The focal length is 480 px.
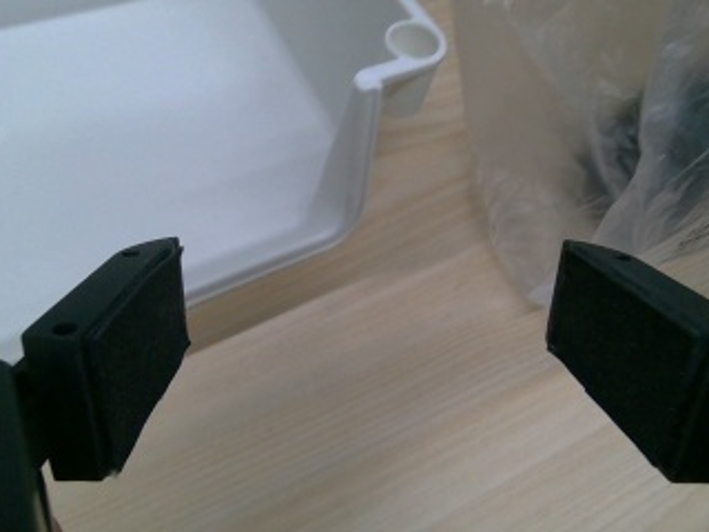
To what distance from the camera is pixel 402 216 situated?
8.50 inches

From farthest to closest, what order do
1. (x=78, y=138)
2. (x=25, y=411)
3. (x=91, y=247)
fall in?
(x=78, y=138) → (x=91, y=247) → (x=25, y=411)

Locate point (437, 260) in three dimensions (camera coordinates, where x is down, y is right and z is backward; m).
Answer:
(-0.002, 0.036, -0.209)

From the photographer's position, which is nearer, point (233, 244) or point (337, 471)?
point (337, 471)

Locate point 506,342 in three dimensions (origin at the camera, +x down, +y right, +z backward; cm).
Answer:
(3.1, 6.1, -19.7)

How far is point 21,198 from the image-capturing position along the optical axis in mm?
193

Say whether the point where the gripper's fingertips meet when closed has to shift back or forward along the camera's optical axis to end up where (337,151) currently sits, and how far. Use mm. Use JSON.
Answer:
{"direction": "forward", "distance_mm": 56}

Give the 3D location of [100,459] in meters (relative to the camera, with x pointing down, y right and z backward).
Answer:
(0.029, -0.038, -0.070)

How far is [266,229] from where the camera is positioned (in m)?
0.203

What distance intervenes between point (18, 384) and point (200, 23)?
23.8 cm

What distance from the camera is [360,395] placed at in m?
0.179

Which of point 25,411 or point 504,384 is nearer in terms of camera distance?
point 25,411

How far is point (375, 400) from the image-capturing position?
17.9 cm

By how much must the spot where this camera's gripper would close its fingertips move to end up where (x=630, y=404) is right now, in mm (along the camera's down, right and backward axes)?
(17, 41, 30)

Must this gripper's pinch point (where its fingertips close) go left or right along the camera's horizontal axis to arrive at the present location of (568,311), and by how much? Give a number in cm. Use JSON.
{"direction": "right", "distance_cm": 3.7}

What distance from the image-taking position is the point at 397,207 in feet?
0.714

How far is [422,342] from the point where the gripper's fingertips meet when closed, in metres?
0.085

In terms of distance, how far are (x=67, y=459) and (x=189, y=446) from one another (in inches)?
3.93

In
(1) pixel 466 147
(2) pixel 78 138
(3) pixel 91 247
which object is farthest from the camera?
(1) pixel 466 147

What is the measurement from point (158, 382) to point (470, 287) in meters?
0.147

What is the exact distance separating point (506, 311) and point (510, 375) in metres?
0.027

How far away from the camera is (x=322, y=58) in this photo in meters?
0.219

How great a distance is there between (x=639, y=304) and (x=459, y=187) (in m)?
0.154

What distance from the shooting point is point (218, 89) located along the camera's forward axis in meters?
0.232

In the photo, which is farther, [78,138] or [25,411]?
[78,138]

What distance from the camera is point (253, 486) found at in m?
0.161

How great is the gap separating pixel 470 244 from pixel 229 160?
11.5 centimetres
